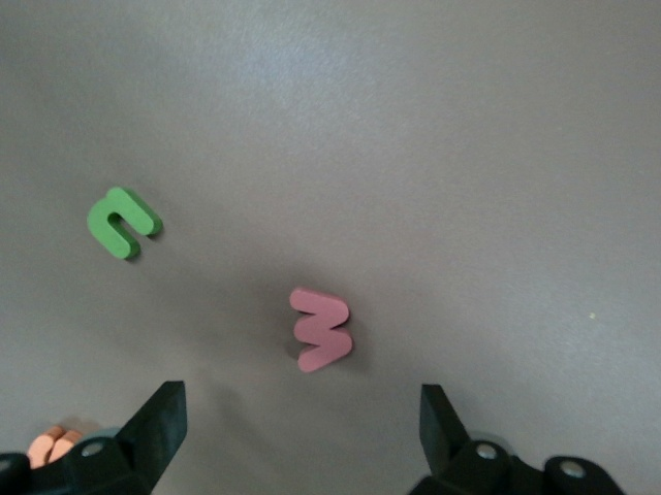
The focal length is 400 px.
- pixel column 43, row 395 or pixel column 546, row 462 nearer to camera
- Pixel column 546, row 462.
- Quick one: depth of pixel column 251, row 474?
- About 19 cm.
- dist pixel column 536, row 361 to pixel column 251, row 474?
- About 14 cm.
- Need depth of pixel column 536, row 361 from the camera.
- About 18 cm.
